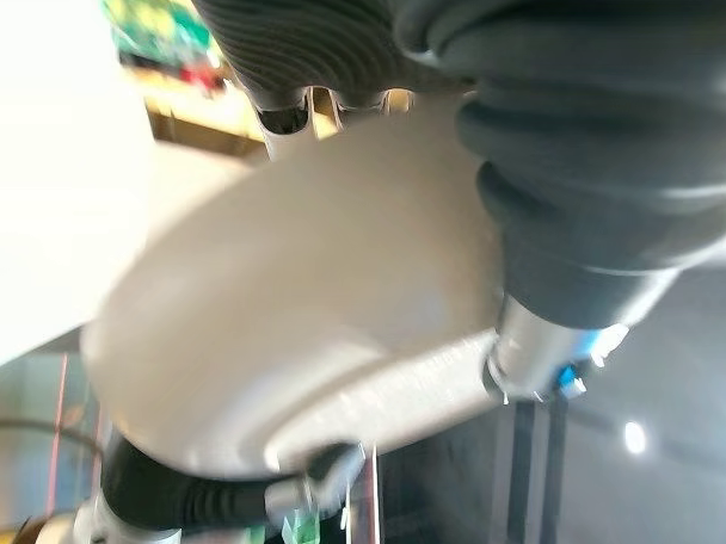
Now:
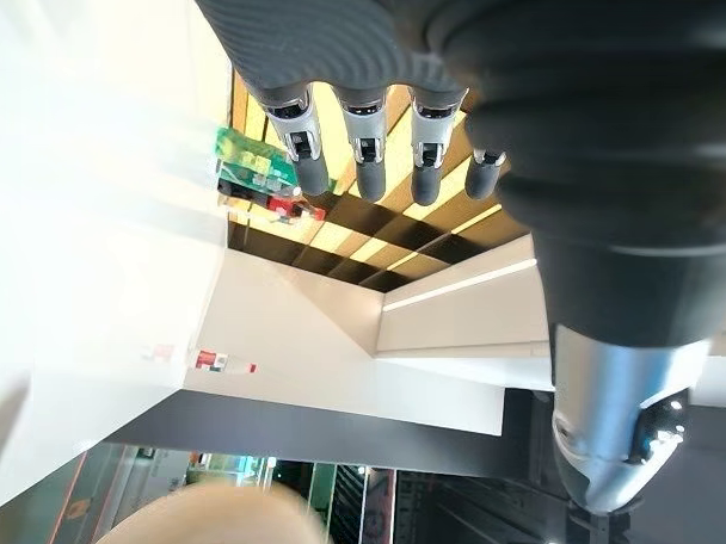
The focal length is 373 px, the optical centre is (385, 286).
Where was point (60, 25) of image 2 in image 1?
out of view
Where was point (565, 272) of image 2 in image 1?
on the gripper
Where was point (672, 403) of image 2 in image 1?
on the gripper
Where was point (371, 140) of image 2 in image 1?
moved
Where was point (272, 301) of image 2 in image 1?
[192, 170]
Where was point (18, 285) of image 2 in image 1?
out of view
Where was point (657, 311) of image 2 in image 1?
on the gripper
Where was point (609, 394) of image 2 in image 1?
on the gripper
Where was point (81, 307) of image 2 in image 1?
out of view
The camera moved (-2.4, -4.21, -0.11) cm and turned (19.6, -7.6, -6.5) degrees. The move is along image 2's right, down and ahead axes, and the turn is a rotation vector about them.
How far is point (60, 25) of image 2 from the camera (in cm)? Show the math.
Same point in image 1: out of view, so can't triangulate
Depth ≈ 14.0 cm
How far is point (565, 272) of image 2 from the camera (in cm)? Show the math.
Same point in image 1: it moves with the camera, so can't triangulate
Depth ≈ 7.3 cm
